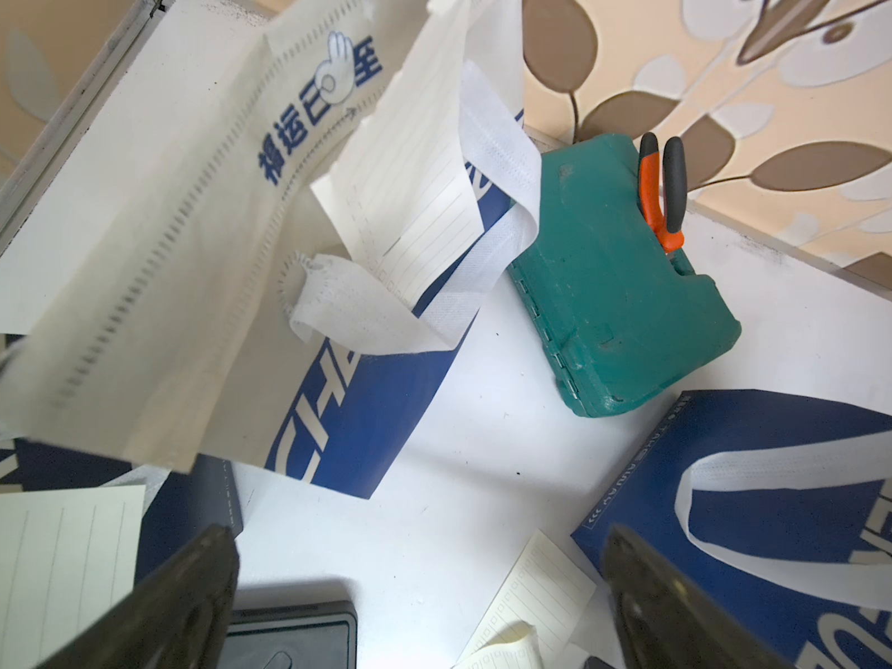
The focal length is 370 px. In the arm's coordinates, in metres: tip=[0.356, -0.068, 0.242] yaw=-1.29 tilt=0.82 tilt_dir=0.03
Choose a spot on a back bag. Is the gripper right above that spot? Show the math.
Back bag: at (365, 416)
Going straight down, the gripper lands at: (345, 490)
Gap right in the picture ≈ -0.003 m
Gap up in the picture ≈ 0.039 m
Picture right, in the arm's axes = (cos(yaw), sin(yaw)) = (cos(-1.29), sin(-1.29)) = (0.277, -0.961)
Picture up, in the arm's axes = (-sin(yaw), cos(yaw)) = (0.961, 0.277)
Move = gap right · picture right + gap up · picture up = -0.003 · (0.277, -0.961) + 0.039 · (0.961, 0.277) = (0.037, 0.014) m
New position = tip + move = (0.356, -0.068) + (0.037, 0.014) = (0.393, -0.054) m
Length of the move = √(0.037² + 0.014²) = 0.040 m
Lined up (within 0.02 m)? 0.040 ≥ 0.02, so no
